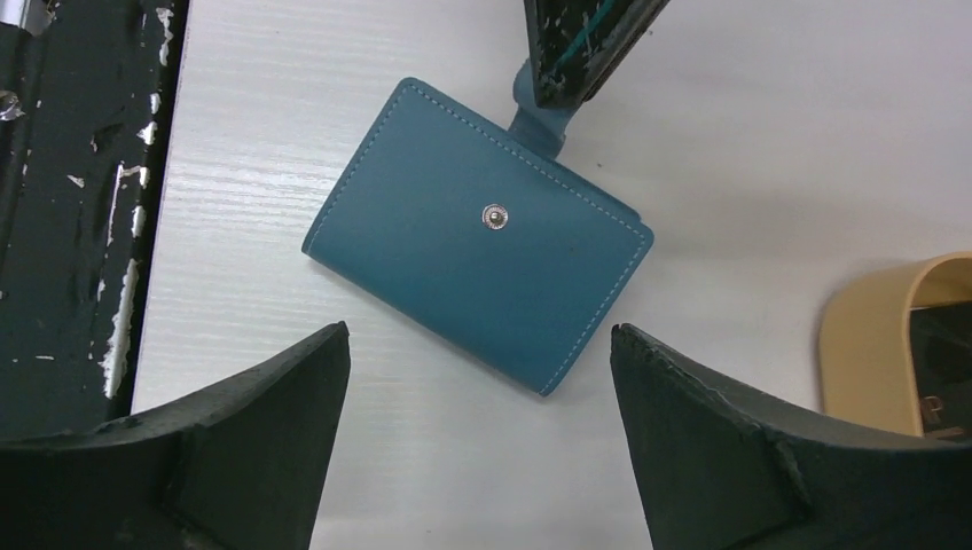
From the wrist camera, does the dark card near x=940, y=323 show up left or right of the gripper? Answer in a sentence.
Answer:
With respect to the fingers, the dark card near x=940, y=323 is located on the right.
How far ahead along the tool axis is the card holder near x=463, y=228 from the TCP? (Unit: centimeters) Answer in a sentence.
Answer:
To be level with the card holder near x=463, y=228, the gripper must still advance 4.3 cm.
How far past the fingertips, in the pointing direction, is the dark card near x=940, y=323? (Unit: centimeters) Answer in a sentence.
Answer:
Moving straight along its axis, the tool tip reaches the level of the dark card near x=940, y=323 after 3.6 cm.
